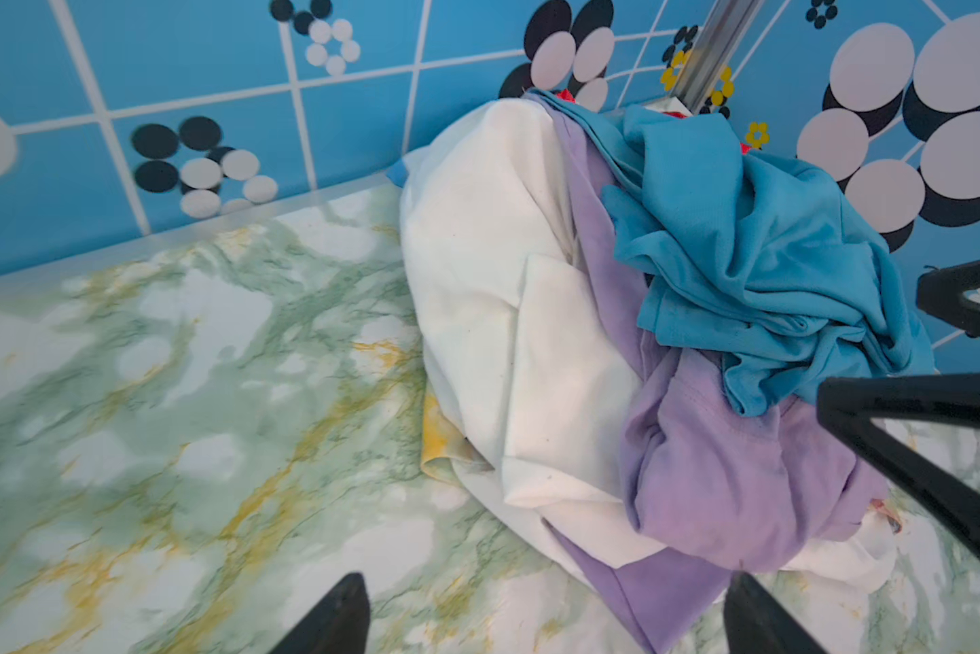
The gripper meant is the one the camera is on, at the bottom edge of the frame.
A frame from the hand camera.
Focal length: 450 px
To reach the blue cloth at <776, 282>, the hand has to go right.
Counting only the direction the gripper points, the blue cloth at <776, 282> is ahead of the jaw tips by 7.1 in.
